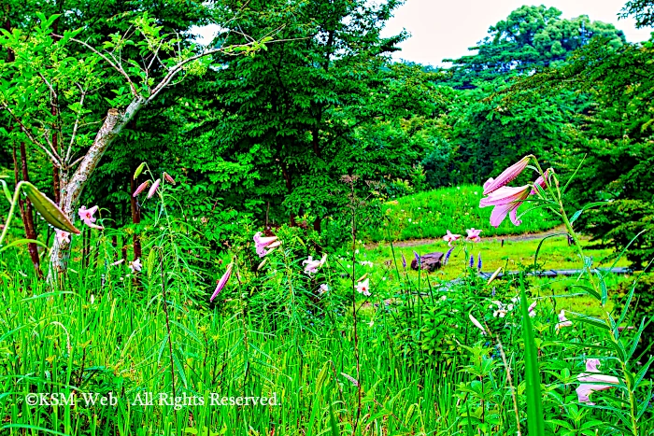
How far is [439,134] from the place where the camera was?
1330 cm

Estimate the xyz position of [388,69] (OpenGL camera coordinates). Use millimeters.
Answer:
(587, 1426, -4668)

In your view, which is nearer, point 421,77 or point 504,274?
point 504,274

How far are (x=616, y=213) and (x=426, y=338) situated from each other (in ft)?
4.57

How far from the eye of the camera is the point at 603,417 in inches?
79.0

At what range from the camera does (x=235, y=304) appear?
9.91ft

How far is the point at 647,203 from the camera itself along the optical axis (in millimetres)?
2635

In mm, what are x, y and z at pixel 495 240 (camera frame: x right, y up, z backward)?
(3183, -423, -9180)

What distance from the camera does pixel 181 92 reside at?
4.48 meters

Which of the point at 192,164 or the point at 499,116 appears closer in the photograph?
the point at 192,164

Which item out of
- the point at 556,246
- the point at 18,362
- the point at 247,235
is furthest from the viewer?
the point at 556,246

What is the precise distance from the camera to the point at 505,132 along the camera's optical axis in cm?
1288

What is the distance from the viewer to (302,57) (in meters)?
4.05

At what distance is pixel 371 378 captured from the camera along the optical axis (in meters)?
2.37

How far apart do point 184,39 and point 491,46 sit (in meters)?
19.6

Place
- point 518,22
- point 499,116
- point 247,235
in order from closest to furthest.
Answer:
point 247,235 → point 499,116 → point 518,22

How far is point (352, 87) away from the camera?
4.23 m

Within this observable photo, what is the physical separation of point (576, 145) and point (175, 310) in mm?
3078

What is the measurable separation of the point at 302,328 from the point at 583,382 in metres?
1.64

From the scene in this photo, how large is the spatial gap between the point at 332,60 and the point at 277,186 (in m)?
1.31

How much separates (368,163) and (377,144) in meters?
0.41

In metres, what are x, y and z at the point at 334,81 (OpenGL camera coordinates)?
(0.06, 1.17, -4.17)

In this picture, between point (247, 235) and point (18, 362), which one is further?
point (247, 235)
